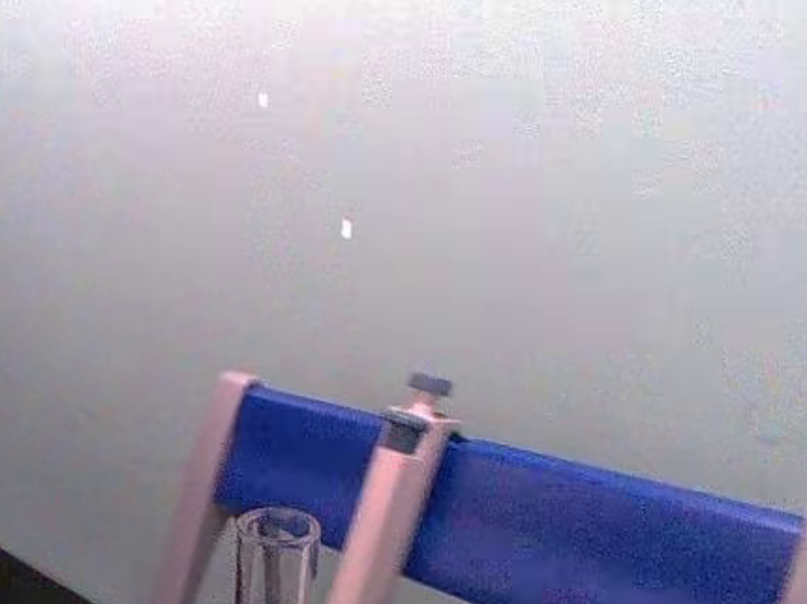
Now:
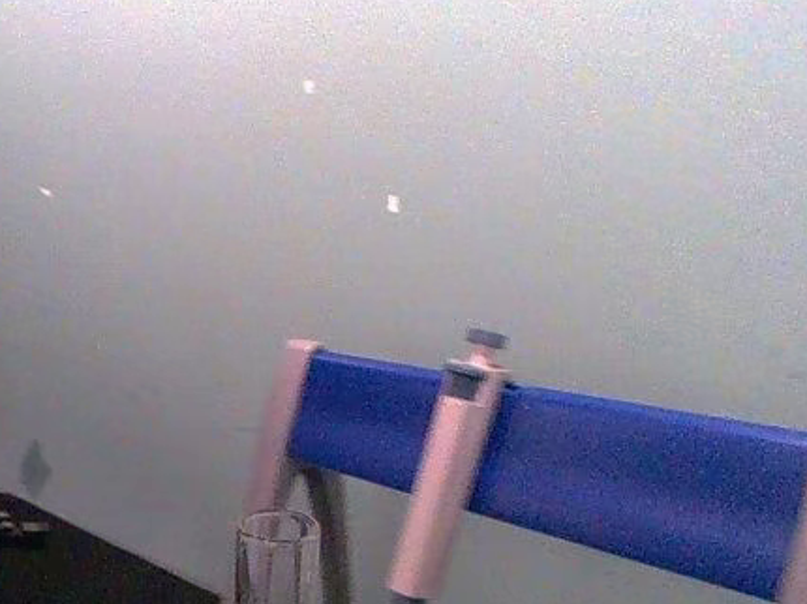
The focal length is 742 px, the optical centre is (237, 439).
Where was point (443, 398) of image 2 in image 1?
[380, 450]
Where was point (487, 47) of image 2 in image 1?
[448, 66]
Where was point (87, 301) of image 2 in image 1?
[29, 317]
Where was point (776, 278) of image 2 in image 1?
[750, 331]
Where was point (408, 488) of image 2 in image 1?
[339, 546]
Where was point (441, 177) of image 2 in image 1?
[397, 203]
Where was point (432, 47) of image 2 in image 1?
[391, 64]
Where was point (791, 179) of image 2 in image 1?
[768, 223]
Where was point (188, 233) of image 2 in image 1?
[134, 250]
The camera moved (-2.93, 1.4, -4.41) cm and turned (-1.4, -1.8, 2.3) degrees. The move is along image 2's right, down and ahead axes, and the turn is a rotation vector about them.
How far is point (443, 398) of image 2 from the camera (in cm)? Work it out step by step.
In image 1: (380, 450)
Lens distortion: small
Corrected for the turn = (380, 450) rotated by (1.4, 1.8, -2.3) degrees = (404, 426)
Parallax in x = 404 − 443 = -39 px
Pixels from centre = 404 − 237 = 167 px
Depth = (focal length × move right − pixels from centre × move ahead) ÷ parallax = (742 × (-2.93) − 167 × (-4.41)) ÷ (-39) = (-2174.06 − (-736.47)) ÷ (-39) = -1437.59 ÷ (-39) = 36.9 cm
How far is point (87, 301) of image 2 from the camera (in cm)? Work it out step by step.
In image 1: (29, 317)
Lens distortion: small
Corrected for the turn = (29, 317) rotated by (1.4, 1.8, -2.3) degrees = (48, 307)
Parallax in x = 48 − 87 = -39 px
Pixels from centre = 48 − 237 = -189 px
Depth = (focal length × move right − pixels from centre × move ahead) ÷ parallax = (742 × (-2.93) − (-189) × (-4.41)) ÷ (-39) = (-2174.06 − 833.49) ÷ (-39) = -3007.55 ÷ (-39) = 77.1 cm
